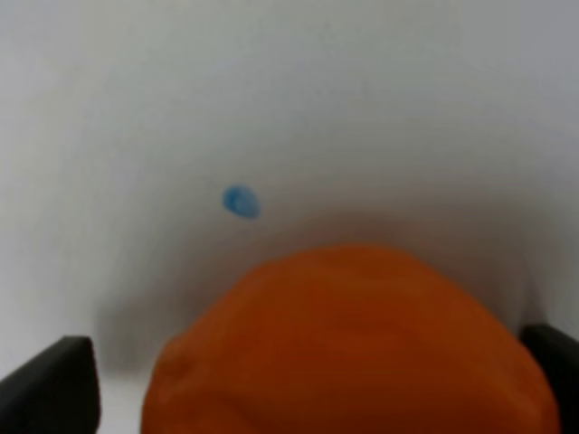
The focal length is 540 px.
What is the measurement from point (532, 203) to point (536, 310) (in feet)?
0.09

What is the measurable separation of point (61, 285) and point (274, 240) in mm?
52

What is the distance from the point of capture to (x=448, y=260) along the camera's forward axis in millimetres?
126

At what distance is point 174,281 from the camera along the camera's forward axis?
5.11 inches

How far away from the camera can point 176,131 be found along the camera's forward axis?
0.12 meters

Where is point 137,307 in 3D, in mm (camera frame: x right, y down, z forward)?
(-37, 21, 132)

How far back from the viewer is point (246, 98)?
115mm

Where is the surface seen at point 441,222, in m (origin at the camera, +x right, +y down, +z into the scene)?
(0.034, 0.000, 0.123)

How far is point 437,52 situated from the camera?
111 mm

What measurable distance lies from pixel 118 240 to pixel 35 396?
0.04 m

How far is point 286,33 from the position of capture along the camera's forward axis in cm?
11.0

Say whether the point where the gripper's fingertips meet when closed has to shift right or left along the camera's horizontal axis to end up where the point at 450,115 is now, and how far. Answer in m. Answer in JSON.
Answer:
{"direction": "right", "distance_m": 0.029}

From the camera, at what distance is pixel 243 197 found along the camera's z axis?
0.12 meters

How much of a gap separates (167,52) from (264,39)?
2.0cm

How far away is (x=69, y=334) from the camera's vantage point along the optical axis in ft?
0.44

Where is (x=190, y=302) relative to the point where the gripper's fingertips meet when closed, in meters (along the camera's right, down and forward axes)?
(-0.029, -0.011, 0.012)

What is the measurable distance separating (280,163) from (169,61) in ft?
0.10

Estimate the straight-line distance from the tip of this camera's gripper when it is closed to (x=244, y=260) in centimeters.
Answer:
2.7

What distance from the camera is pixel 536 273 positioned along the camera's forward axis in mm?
126

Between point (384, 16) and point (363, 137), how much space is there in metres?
0.02

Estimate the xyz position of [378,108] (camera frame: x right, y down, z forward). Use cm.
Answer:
(1.9, -2.4, 11.5)
